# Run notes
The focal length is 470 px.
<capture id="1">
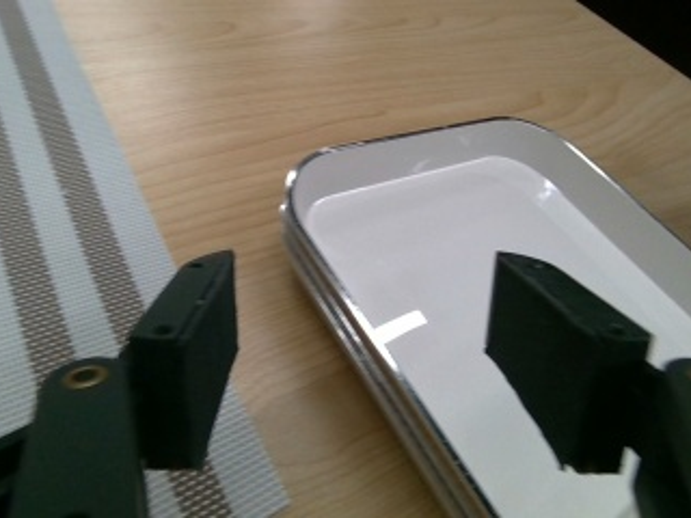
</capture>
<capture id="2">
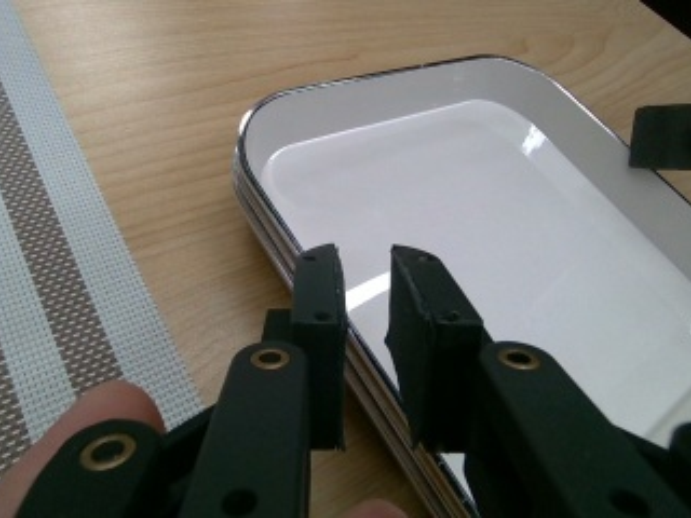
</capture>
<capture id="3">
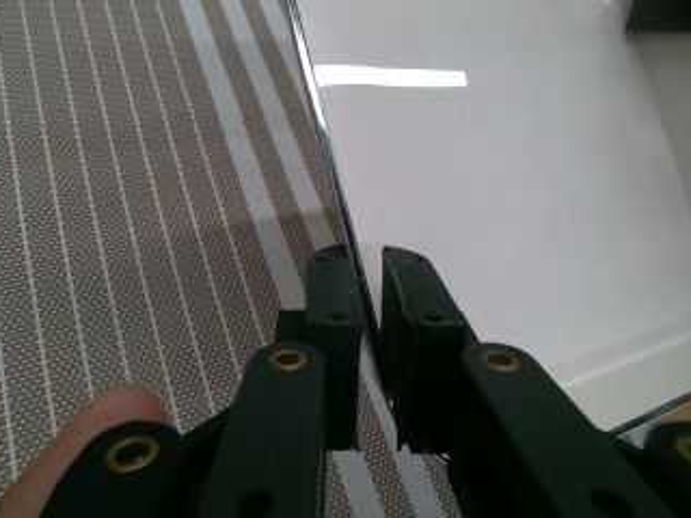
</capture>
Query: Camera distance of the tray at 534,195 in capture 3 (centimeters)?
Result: It's about 14.8 cm away.
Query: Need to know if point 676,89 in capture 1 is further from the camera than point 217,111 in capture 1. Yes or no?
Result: Yes
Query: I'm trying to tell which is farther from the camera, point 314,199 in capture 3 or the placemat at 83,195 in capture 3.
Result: Point 314,199 in capture 3 is further away.
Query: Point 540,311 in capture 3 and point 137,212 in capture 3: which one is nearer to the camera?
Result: Point 540,311 in capture 3 is the nearer one.
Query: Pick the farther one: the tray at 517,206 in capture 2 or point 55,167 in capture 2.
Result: The tray at 517,206 in capture 2, by depth.
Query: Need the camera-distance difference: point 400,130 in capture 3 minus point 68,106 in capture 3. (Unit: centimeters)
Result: -7.5 cm, approximately.
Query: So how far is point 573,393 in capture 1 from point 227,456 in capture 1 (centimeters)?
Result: approx 9.2 cm
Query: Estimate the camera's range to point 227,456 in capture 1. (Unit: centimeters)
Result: I'd say 12.7 cm.
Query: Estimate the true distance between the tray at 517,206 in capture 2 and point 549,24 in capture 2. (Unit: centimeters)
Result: That's roughly 20.8 cm.
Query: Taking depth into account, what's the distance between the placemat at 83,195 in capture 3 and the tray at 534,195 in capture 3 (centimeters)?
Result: approx 17.2 cm
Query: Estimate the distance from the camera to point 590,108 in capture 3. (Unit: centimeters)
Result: The camera is 16.6 cm from point 590,108 in capture 3.
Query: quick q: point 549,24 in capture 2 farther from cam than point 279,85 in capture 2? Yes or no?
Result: Yes
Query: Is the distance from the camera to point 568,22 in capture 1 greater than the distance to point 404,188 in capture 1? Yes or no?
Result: Yes
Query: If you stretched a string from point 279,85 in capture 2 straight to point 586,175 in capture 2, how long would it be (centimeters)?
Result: Just about 14.0 cm.
